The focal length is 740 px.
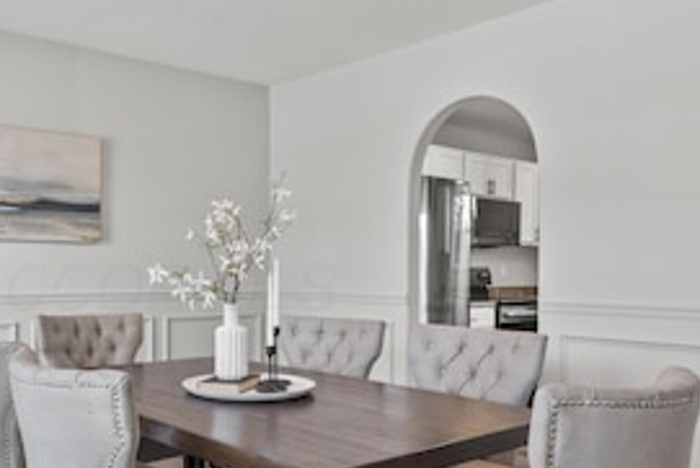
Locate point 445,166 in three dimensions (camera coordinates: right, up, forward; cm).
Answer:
(63, 48, 579)

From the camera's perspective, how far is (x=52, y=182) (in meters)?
3.99

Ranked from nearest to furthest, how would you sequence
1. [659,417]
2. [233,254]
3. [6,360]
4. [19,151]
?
[659,417] < [6,360] < [233,254] < [19,151]

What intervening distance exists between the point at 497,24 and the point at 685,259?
1516 millimetres

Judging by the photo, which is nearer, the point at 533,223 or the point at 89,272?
the point at 89,272

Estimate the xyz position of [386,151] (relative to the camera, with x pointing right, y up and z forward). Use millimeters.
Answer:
(169, 492, 4716)

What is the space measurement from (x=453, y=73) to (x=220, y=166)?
1.61 m

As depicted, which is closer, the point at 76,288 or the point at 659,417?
the point at 659,417

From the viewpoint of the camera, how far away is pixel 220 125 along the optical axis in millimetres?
5061

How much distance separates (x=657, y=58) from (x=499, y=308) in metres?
2.80

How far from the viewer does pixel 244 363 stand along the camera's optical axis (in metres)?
2.61

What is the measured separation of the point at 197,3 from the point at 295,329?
5.52 ft

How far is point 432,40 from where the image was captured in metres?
4.50

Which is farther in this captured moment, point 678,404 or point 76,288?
point 76,288

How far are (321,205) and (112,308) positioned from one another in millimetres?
1572

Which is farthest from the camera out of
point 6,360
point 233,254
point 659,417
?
point 233,254

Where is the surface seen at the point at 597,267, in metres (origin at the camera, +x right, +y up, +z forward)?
(1.11, -0.18, 3.86)

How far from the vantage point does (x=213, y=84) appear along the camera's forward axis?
5.03 meters

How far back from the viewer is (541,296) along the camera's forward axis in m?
4.03

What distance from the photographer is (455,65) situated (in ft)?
14.5

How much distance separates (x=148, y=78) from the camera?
4.60 meters

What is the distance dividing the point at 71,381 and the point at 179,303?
3248mm

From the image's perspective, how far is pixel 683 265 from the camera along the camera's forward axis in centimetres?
362
